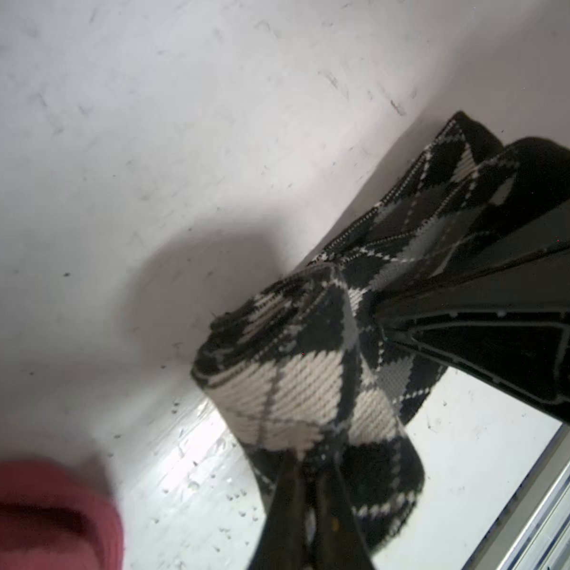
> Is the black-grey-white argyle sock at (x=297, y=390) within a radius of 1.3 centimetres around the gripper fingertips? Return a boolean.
False
